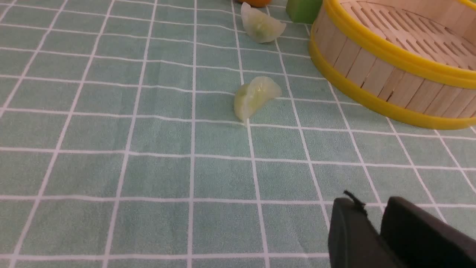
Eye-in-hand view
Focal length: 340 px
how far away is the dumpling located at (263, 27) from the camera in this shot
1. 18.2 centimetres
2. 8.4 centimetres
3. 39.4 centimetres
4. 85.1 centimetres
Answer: 3
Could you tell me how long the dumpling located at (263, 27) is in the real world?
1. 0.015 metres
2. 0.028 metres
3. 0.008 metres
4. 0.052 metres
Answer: 4
